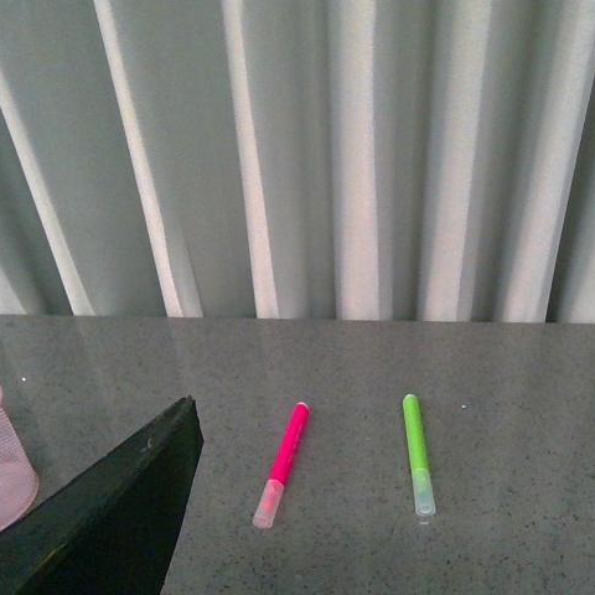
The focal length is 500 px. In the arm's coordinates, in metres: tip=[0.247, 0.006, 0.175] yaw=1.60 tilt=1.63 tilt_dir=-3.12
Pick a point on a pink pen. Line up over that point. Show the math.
Pink pen: at (283, 464)
Spot straight below the gripper: below the picture
Error right in the picture ≈ -0.076 m
Error up in the picture ≈ 0.238 m
Picture right, in the arm's axes = (cos(yaw), sin(yaw)) = (cos(1.60), sin(1.60)) = (-0.029, 1.000)
Picture up, in the arm's axes = (-sin(yaw), cos(yaw)) = (-1.000, -0.029)
Move = error right × picture right + error up × picture up = -0.076 × (-0.029, 1.000) + 0.238 × (-1.000, -0.029) = (-0.236, -0.083) m
Goal = tip + move = (0.247, 0.006) + (-0.236, -0.083) = (0.011, -0.077) m
Distance to move = √((-0.236)² + (-0.083)²) = 0.250 m
Lined up already (within 0.02 m)? 0.250 ≥ 0.02, so no
